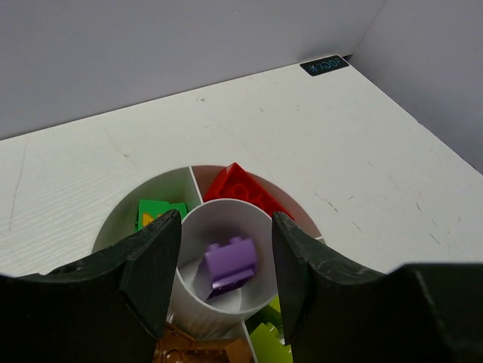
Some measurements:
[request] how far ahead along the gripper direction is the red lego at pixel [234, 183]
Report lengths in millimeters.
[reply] 47
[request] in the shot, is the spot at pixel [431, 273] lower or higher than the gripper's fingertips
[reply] lower
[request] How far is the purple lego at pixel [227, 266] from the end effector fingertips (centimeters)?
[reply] 3.1
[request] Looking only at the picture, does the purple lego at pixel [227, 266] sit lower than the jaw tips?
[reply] yes
